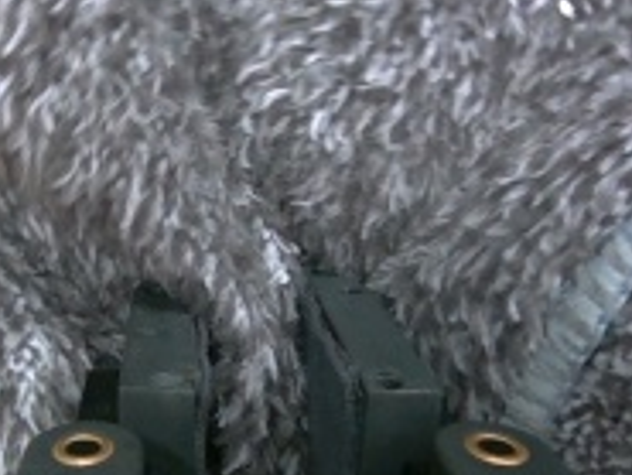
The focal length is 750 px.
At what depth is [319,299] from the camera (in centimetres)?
9.6

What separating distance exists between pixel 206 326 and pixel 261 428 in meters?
0.014

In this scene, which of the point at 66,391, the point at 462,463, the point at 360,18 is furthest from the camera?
the point at 360,18

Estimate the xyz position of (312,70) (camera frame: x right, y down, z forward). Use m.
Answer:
(-0.001, -0.024, 0.111)

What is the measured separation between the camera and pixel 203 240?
3.68 inches

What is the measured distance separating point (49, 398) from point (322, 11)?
0.224ft

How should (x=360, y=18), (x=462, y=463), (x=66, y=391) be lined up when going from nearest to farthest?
(x=462, y=463)
(x=66, y=391)
(x=360, y=18)

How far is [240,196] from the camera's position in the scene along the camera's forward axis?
10.2 centimetres

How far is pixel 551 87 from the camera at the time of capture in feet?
0.345

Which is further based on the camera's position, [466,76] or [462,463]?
[466,76]

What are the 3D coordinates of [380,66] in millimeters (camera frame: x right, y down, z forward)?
(9, -24, 111)

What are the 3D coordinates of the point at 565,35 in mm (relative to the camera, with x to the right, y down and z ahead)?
(32, -27, 108)

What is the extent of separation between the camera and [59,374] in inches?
3.64

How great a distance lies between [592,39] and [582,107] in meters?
0.010

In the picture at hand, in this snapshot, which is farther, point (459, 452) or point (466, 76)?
point (466, 76)

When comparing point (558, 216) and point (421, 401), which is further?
point (558, 216)

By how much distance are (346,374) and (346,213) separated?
0.111 ft

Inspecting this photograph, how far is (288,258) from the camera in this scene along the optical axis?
10.3cm

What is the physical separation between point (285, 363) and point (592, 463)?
0.041m

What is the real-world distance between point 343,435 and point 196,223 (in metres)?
0.032

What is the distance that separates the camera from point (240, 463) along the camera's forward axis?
88 mm

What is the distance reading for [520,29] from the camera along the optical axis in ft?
0.360

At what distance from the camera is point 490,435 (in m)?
0.075
